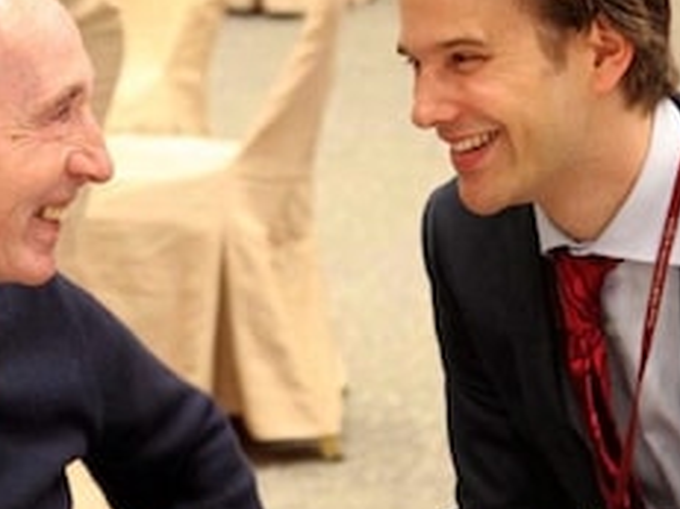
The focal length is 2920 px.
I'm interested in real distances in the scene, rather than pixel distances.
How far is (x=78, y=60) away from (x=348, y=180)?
4520mm

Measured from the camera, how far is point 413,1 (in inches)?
96.4

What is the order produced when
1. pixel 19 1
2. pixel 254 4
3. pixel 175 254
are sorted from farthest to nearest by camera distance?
pixel 254 4, pixel 175 254, pixel 19 1

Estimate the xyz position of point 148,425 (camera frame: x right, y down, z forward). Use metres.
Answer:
(-0.17, 0.15, 2.59)

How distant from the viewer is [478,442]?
8.95 ft

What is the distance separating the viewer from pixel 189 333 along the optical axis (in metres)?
4.91

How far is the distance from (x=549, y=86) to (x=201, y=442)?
0.46 meters

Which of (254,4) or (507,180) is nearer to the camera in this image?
(507,180)

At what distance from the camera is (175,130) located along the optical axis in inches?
212

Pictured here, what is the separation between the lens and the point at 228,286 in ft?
16.2

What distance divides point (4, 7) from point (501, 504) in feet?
2.31

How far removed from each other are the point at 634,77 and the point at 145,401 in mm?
515

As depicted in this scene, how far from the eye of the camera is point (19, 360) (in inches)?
97.2

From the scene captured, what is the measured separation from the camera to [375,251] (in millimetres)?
6347

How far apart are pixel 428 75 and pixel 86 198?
210cm

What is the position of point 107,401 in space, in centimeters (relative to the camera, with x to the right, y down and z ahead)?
(-20, 13, 256)

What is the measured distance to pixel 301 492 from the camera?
16.0 ft

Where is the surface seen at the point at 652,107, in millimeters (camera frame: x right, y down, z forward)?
(269, -127, 2532)

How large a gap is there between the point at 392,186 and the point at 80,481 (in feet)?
8.59

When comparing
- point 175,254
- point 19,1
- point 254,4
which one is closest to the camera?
point 19,1

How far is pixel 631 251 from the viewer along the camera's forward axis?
2.53 meters

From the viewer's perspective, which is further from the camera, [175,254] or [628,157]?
[175,254]
